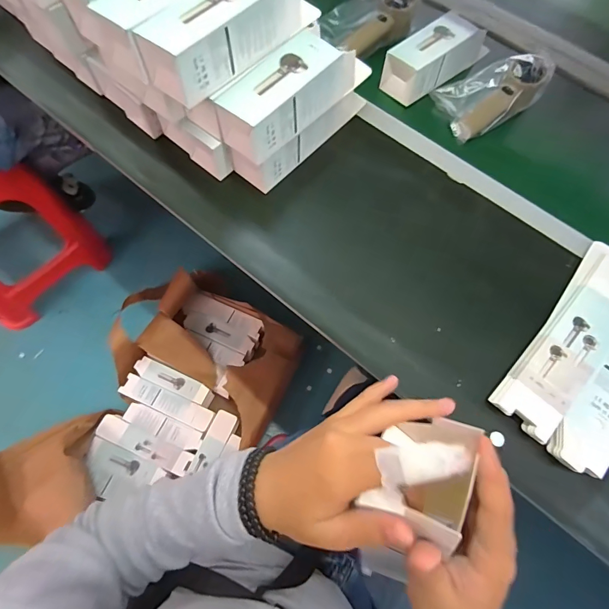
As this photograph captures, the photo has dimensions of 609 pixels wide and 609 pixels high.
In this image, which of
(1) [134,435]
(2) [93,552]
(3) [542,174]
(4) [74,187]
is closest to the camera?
(2) [93,552]

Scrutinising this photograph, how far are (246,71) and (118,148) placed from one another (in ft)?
0.744

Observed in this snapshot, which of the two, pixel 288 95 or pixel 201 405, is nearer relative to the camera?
pixel 288 95

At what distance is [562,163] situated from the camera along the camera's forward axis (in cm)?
125.1

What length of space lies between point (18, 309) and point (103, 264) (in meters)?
0.265

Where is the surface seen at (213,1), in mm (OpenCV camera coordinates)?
(-92, -308, 384)

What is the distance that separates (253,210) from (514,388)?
38.8 cm

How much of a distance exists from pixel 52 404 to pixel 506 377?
4.887 feet

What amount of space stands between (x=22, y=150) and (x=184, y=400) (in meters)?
0.700

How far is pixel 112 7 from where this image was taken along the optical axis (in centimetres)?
37.0

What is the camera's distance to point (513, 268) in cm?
49.1

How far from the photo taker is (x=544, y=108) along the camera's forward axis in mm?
1208

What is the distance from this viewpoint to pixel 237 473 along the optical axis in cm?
27.3

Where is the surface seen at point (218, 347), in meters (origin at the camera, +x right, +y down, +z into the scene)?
(-0.257, 0.127, 1.121)

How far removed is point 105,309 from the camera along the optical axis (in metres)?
1.307

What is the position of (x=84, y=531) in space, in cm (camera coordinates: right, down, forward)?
(-17.9, 18.5, 30.7)

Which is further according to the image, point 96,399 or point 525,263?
point 96,399

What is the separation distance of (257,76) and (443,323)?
36.1 centimetres

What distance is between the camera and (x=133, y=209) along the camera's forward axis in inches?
48.12

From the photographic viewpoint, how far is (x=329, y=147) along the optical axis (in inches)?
21.85

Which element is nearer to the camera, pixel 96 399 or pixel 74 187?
pixel 74 187

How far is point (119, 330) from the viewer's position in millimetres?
1021

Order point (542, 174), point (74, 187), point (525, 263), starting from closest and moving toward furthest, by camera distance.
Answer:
point (525, 263) → point (74, 187) → point (542, 174)
